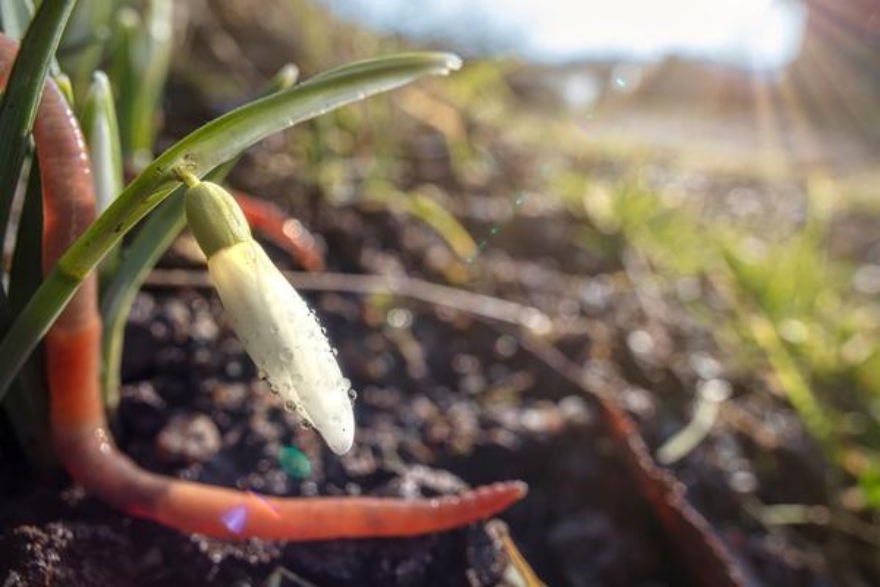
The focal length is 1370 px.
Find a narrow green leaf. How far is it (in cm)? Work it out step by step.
Location: (241, 138)
Edge pixels: (59, 261), (446, 53)
Size in pixels = √((446 - 59)² + (261 - 53)²) = 439 px
Real size ≈ 3.9 cm
Depth = focal length × real size / size in pixels = 1370 × 3.9 / 439 = 12.2 cm
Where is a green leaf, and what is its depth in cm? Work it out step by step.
Location: (148, 257)
Edge pixels: (104, 404), (289, 63)
Size in pixels = √((289 - 104)² + (404 - 63)²) = 388 px
Real size ≈ 4.3 cm
Depth = focal length × real size / size in pixels = 1370 × 4.3 / 388 = 15.2 cm
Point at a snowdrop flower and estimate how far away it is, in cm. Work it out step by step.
Location: (270, 317)
Edge pixels: (185, 173), (349, 446)
Size in pixels = √((349 - 185)² + (446 - 173)²) = 318 px
Real size ≈ 2.6 cm
Depth = focal length × real size / size in pixels = 1370 × 2.6 / 318 = 11.2 cm
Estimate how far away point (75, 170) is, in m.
0.13
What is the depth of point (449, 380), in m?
0.22
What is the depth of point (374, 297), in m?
0.23
